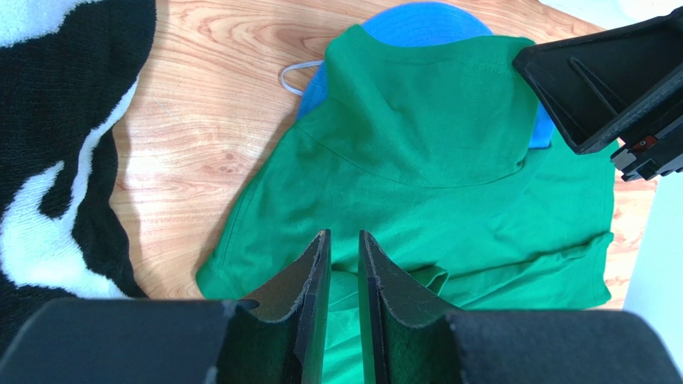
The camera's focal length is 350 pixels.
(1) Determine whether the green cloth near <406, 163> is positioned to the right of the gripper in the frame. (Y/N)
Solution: Y
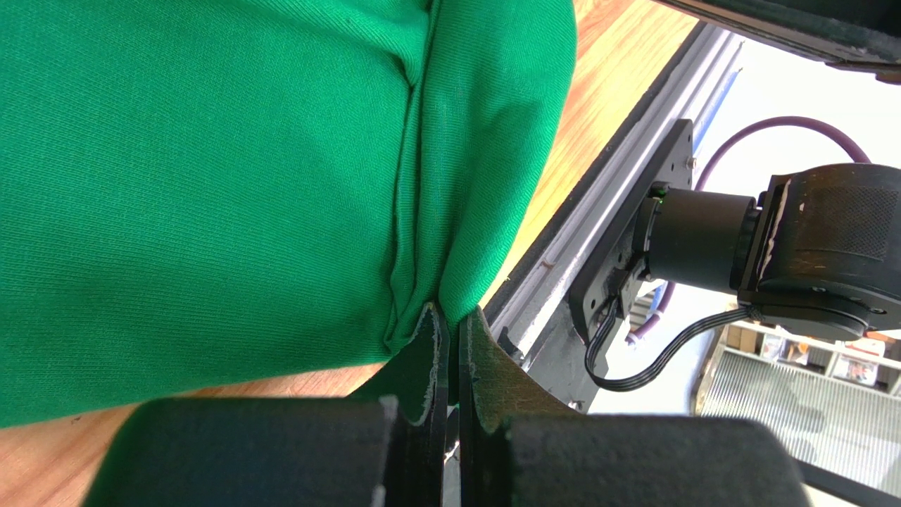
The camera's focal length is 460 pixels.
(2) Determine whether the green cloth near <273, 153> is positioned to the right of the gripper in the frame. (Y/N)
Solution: N
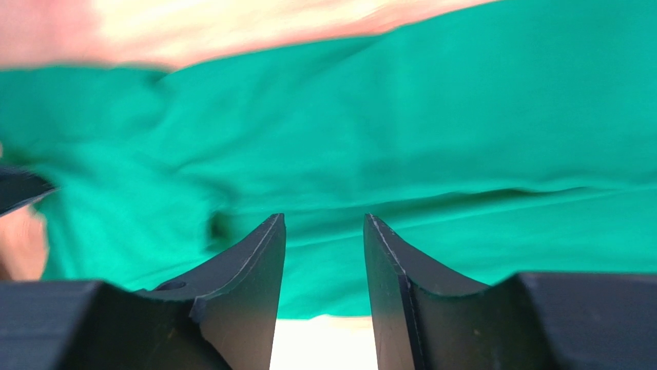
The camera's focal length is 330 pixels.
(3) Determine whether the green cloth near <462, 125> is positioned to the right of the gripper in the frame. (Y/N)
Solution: Y
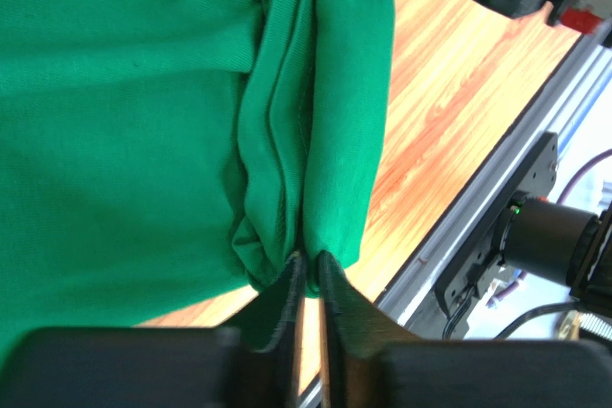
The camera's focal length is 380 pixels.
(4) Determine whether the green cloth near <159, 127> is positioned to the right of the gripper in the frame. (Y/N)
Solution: N
